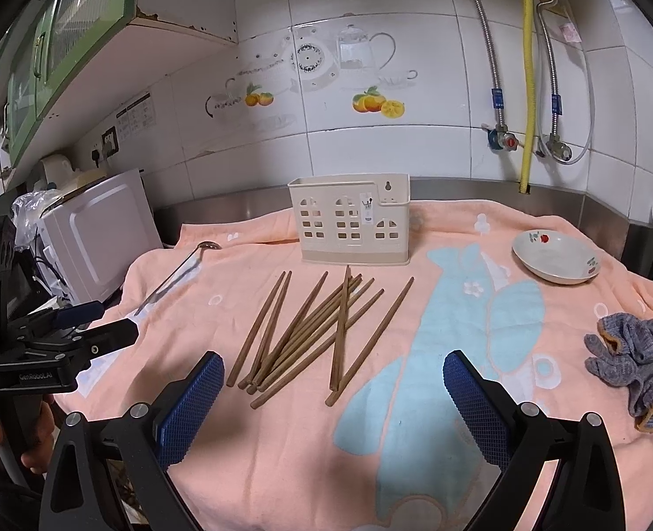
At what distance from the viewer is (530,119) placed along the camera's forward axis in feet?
1.18

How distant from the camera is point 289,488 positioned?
0.534 ft

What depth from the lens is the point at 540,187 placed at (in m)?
0.42

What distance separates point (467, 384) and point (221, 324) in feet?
1.13

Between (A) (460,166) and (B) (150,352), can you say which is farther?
(A) (460,166)

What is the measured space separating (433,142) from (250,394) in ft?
1.70

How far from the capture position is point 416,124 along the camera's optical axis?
455mm

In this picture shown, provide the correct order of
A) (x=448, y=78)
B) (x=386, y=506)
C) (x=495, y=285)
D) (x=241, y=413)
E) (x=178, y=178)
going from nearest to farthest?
(x=386, y=506)
(x=241, y=413)
(x=495, y=285)
(x=448, y=78)
(x=178, y=178)

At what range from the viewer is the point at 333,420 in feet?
0.72

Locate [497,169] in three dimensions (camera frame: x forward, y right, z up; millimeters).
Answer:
(453, 350, 201)

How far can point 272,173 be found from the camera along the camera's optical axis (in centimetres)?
56.7

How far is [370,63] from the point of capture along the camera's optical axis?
408 mm

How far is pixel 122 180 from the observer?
485 millimetres

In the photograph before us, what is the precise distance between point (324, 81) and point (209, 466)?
0.61m

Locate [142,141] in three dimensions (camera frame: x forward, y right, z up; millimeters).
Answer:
(574, -517, 353)

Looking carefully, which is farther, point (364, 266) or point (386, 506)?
point (364, 266)

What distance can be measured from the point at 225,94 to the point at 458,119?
1.604ft

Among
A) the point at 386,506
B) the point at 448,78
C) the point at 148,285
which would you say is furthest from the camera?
the point at 148,285

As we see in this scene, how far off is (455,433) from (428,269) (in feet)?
0.92

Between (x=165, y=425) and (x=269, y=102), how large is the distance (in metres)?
0.58

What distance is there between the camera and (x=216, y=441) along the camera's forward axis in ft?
0.67

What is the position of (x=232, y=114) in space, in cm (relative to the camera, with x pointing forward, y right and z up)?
(50.9, -20.8, 33.5)

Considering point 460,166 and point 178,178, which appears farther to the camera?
point 178,178
